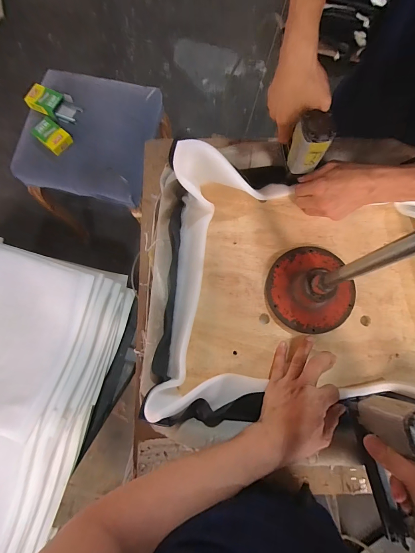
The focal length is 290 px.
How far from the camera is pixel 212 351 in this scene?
482mm

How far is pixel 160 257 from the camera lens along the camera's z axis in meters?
0.492

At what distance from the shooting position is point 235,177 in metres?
0.481

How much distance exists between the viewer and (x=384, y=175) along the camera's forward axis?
1.436 ft

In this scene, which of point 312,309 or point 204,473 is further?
point 312,309

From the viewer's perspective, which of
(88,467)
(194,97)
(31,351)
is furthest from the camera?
(194,97)

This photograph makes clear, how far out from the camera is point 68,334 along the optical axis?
1083mm

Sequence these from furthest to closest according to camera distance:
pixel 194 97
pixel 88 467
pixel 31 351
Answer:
1. pixel 194 97
2. pixel 88 467
3. pixel 31 351

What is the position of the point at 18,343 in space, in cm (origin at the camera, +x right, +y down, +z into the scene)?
(-69.1, 24.5, 105.6)

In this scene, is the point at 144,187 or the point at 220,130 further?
the point at 220,130

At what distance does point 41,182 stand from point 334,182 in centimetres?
100.8

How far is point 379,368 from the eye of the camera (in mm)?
472

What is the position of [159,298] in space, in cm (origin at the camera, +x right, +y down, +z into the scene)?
(-7.8, 3.5, 47.1)

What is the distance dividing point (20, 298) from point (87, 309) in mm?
256

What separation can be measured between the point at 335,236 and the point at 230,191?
20.8 centimetres

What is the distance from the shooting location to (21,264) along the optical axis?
3.626 feet

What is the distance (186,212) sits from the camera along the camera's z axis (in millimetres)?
515

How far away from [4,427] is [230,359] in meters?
0.932

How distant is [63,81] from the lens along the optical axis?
3.235 feet

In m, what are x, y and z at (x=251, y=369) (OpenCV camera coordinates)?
(0.071, 0.152, 0.473)

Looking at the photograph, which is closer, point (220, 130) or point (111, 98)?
point (111, 98)

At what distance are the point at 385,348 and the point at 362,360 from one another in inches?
1.79
